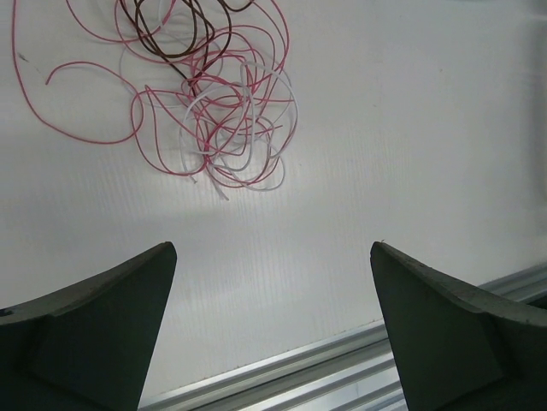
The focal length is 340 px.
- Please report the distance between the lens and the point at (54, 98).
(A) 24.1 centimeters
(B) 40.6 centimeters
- (A) 24.1 centimeters
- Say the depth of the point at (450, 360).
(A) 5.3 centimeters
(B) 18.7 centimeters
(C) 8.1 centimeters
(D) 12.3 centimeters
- (C) 8.1 centimeters
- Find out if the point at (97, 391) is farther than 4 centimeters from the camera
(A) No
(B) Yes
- (B) Yes
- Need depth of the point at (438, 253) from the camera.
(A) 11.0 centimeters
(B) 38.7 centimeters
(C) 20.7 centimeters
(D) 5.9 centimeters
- (B) 38.7 centimeters
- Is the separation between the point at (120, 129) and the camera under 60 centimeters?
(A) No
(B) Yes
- (B) Yes
